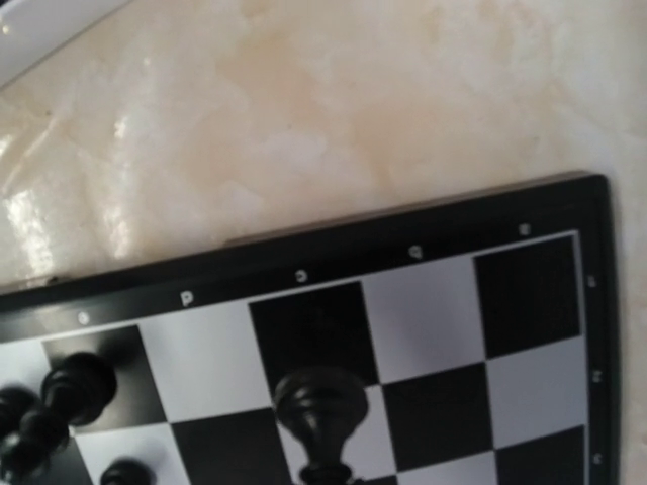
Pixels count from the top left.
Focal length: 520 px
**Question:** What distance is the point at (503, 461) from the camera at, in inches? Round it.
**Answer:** The camera is 6 in from the point at (503, 461).

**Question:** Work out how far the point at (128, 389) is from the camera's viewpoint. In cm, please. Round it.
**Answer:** Estimated at 14 cm.

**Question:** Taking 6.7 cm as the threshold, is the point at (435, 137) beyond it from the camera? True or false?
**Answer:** True.

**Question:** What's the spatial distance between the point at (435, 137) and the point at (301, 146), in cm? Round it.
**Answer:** That's roughly 4 cm.

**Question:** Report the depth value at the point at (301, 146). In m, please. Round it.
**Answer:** The point at (301, 146) sits about 0.15 m away.

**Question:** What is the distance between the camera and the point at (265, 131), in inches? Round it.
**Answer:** It's roughly 6 in from the lens.

